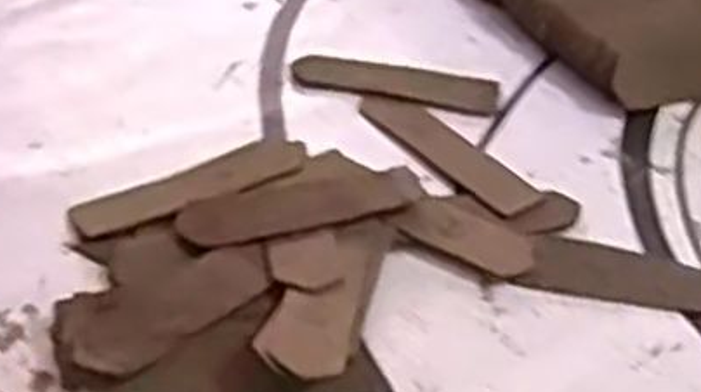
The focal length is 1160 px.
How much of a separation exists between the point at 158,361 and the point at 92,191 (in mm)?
106

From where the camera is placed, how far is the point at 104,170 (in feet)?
1.634

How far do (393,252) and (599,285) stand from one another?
8.5 cm

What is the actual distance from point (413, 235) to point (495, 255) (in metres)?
0.034

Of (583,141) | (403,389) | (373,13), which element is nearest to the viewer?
(403,389)

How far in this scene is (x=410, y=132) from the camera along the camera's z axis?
0.534m

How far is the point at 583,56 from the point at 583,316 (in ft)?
0.531

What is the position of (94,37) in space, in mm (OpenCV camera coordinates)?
(-126, -78, 573)

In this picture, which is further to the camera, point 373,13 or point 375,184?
point 373,13

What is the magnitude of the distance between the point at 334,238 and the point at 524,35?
7.58 inches

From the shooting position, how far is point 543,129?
54.5cm

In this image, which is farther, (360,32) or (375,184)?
(360,32)

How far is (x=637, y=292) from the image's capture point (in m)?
0.467

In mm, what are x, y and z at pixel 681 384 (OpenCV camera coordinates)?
(124, 70, 431)

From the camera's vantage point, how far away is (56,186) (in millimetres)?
486

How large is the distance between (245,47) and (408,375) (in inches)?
8.50

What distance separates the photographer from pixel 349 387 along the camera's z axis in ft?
1.380

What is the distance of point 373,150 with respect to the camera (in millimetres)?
521

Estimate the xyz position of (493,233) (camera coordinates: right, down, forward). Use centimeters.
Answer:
(6.0, 1.6, 48.3)

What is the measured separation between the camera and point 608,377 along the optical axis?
1.424 feet

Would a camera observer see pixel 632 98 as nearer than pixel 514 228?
No

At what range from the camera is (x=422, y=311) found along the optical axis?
450 millimetres

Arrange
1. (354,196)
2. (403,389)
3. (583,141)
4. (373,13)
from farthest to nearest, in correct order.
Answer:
1. (373,13)
2. (583,141)
3. (354,196)
4. (403,389)
